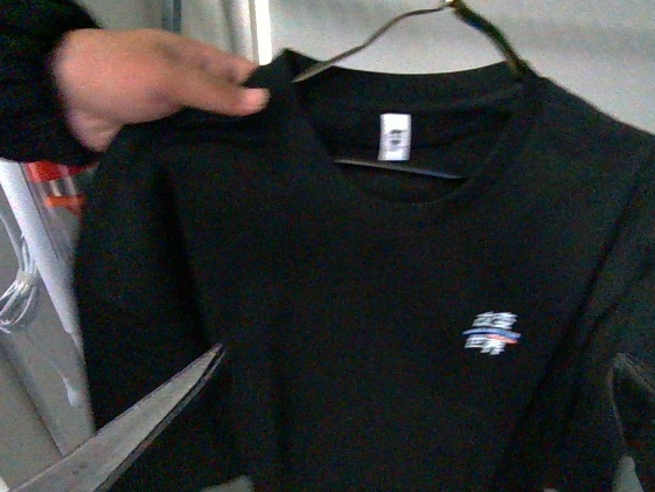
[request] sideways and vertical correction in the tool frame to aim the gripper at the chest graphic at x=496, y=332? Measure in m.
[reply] To line the gripper up with the chest graphic at x=496, y=332 in its own frame, it should move 0.081 meters right and 0.140 meters down.
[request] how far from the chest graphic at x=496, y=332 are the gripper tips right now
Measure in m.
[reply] The separation between the fingertips and the chest graphic at x=496, y=332 measures 0.256 meters.
